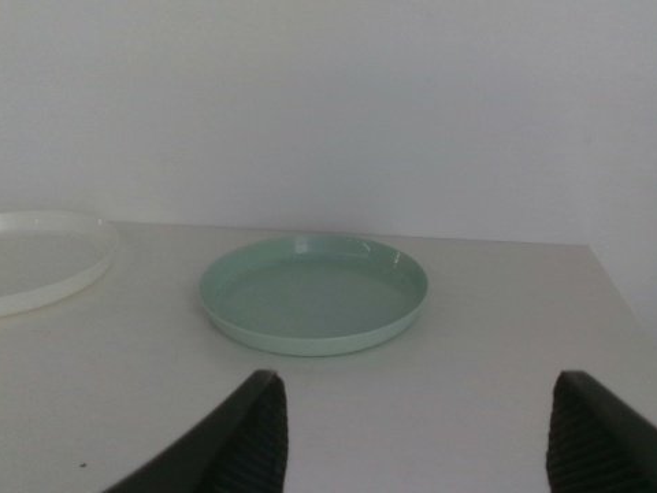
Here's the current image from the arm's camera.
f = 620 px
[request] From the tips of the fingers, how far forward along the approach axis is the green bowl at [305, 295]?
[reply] Roughly 0.381 meters.
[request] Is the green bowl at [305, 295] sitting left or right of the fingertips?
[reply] Left.
